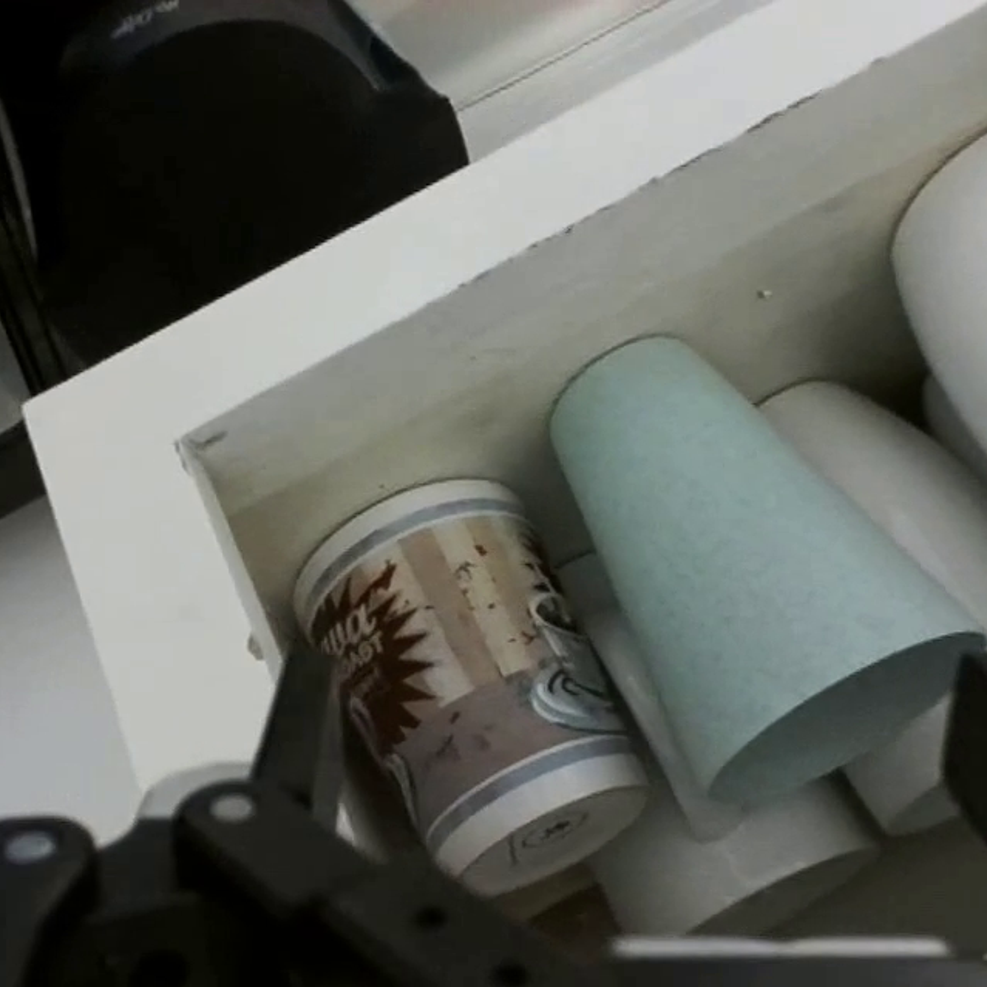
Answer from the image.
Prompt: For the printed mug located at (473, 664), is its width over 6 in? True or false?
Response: False.

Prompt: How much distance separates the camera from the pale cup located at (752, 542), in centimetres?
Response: Approx. 30.3 cm.

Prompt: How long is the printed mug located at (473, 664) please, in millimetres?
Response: Approx. 132 mm.

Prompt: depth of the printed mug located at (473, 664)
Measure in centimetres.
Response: Approx. 33.8 cm.

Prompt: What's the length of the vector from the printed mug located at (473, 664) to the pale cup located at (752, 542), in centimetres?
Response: Approx. 8.9 cm.

